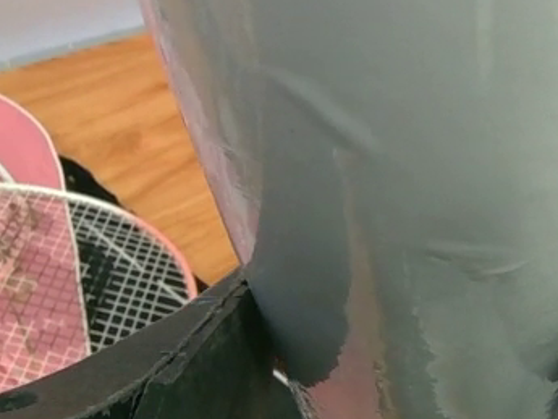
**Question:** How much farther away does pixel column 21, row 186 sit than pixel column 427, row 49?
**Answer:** approximately 55.6 centimeters

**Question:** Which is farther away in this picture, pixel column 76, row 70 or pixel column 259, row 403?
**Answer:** pixel column 76, row 70

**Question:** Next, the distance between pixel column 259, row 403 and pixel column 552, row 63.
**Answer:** approximately 8.9 centimeters

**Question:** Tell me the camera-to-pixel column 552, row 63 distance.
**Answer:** approximately 6.4 centimeters

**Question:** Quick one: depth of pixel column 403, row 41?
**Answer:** approximately 6.3 centimeters

